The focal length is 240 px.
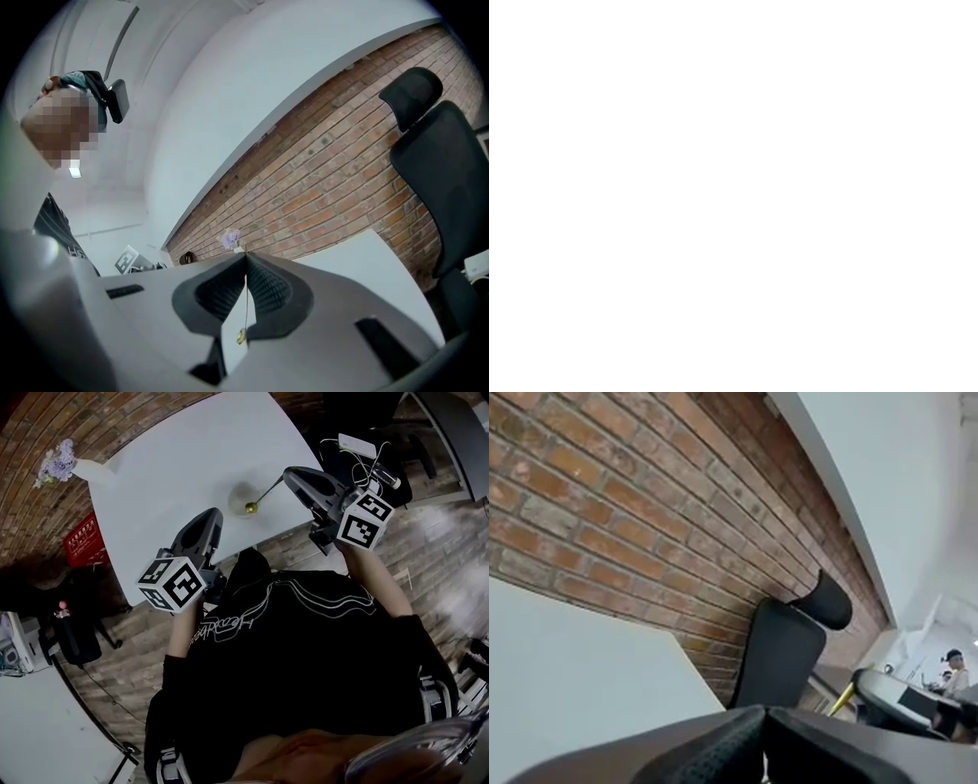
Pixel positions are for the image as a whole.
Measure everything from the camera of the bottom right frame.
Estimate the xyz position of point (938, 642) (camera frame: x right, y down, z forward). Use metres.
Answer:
(4.331, 1.200, 4.070)

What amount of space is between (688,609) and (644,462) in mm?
431

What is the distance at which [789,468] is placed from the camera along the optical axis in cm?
72.2

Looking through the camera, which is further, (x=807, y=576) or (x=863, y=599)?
(x=863, y=599)

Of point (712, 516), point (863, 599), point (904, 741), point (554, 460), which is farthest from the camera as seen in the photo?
point (863, 599)

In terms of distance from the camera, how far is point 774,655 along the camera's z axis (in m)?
0.876

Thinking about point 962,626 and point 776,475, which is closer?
point 776,475

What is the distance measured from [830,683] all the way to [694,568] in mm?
1108

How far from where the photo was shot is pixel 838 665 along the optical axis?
80.41 inches

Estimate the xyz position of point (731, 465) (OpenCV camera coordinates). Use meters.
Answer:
(-0.009, -0.328, 0.614)

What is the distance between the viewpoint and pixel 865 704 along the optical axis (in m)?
0.189

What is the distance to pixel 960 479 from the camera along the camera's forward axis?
1.672m

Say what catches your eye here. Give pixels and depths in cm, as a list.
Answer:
- brick wall (572, 479): 43.3 cm

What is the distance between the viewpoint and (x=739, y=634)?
38.02 inches

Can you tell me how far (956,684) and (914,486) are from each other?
8.177ft

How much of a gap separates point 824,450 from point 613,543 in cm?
60.0

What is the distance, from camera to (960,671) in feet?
6.795

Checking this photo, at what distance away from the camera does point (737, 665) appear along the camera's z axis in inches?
41.77
